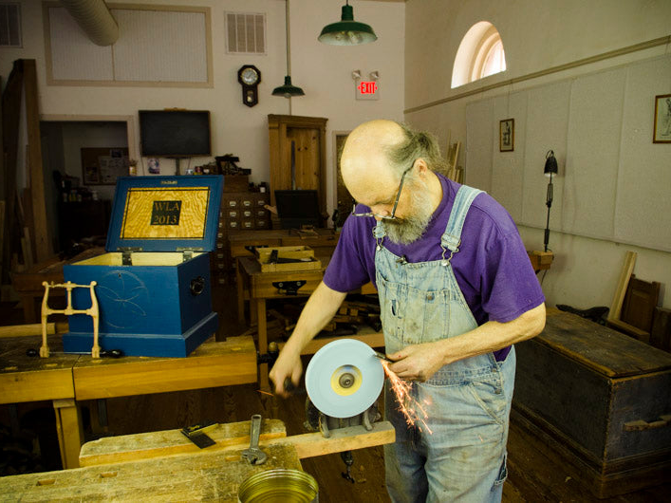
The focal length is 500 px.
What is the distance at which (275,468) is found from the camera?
1.25 meters

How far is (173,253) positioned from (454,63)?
5578mm

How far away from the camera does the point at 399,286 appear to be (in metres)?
1.53

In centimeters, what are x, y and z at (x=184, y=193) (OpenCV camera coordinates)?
(-67, -26, 223)

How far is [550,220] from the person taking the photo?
4783 millimetres

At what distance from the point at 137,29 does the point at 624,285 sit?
25.0ft

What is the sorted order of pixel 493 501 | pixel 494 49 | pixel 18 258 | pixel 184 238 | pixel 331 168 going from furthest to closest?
pixel 331 168
pixel 18 258
pixel 494 49
pixel 184 238
pixel 493 501

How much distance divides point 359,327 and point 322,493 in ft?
4.77

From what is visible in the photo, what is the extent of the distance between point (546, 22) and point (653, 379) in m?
3.72

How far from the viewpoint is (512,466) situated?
2798 mm

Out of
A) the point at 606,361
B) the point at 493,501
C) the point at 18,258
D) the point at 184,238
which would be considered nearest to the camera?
the point at 493,501

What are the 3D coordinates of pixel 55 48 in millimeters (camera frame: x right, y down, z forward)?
(-4230, -3066, 7671)

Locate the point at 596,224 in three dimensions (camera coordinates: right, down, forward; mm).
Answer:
(2260, -234, 4231)

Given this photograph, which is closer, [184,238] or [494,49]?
[184,238]

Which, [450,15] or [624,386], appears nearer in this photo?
[624,386]

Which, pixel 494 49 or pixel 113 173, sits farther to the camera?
pixel 113 173

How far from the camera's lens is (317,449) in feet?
4.61

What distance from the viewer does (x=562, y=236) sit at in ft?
15.4

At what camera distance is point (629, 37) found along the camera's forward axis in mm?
3848

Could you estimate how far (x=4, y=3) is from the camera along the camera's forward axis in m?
7.50

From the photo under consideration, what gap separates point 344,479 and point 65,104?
748 centimetres

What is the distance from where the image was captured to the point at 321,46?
836 cm

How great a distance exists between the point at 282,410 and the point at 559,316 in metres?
2.06
